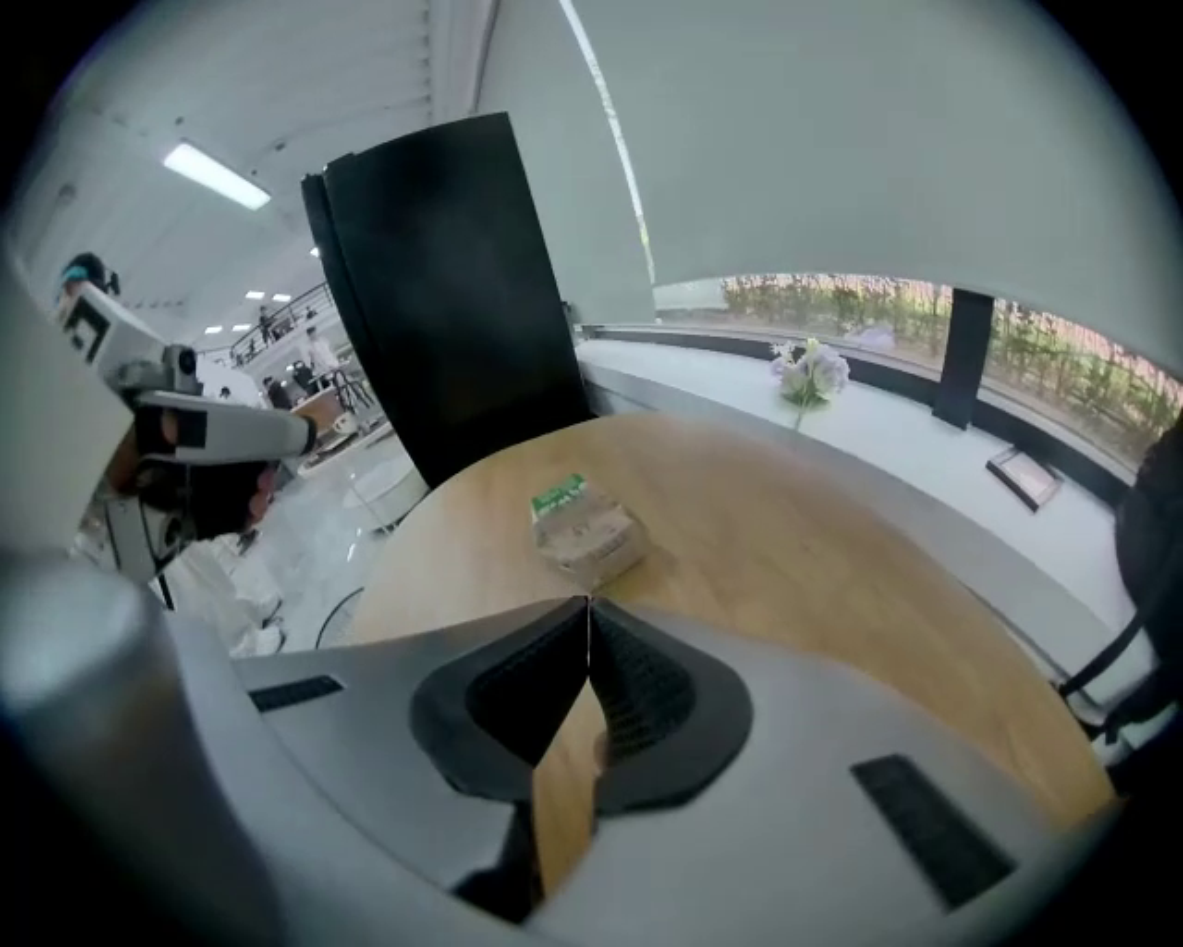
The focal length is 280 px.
Q: How far apart are the carton at pixel (583, 524) and the table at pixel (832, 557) in real space, point to point?
A: Around 19.6 centimeters.
Q: Would you say the carton is wider than 5 centimeters? Write 1 for yes and 0 for no.
A: 1
